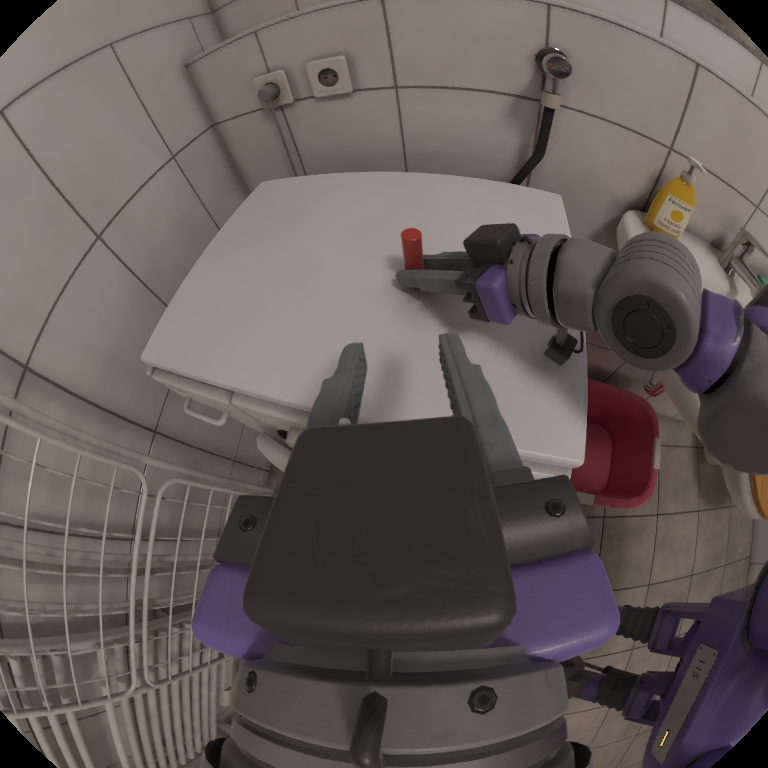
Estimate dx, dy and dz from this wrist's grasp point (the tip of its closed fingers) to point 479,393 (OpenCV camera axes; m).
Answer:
(0.025, 0.022, -0.060)

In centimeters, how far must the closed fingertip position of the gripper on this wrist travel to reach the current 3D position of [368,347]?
14.7

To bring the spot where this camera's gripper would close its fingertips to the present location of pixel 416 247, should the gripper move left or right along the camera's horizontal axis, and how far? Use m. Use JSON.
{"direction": "right", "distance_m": 0.022}

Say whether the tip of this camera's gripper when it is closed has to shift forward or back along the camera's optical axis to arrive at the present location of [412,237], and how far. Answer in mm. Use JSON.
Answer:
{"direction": "forward", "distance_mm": 100}

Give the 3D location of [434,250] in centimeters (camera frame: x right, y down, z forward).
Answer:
(6.4, -16.9, 35.6)

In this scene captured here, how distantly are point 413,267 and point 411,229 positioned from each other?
4.2cm

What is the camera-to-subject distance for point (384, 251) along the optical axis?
1.199 ft

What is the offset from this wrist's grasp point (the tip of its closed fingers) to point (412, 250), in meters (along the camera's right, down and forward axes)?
(0.018, -0.113, 0.111)

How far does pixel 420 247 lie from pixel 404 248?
16mm

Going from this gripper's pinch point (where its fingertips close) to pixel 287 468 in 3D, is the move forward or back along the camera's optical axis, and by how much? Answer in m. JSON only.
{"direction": "back", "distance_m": 0.123}

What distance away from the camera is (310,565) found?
0.098 ft

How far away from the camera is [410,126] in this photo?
16.72 inches

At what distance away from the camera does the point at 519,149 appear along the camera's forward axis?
39.7 cm

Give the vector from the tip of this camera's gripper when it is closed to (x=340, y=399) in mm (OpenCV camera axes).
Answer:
(-27, 24, -49)

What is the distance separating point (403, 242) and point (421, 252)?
0.023 m

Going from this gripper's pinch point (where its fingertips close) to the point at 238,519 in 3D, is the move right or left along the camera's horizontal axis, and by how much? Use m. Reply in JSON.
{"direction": "left", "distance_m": 0.044}

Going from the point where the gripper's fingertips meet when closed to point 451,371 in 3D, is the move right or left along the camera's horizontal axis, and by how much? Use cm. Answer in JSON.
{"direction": "right", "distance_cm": 1.8}

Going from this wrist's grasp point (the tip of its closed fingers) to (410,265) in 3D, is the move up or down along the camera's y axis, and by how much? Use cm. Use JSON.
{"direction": "up", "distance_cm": 10.5}

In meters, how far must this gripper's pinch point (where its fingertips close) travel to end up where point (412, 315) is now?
0.163

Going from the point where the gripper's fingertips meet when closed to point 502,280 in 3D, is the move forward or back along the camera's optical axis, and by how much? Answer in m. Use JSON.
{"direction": "forward", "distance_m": 0.025}
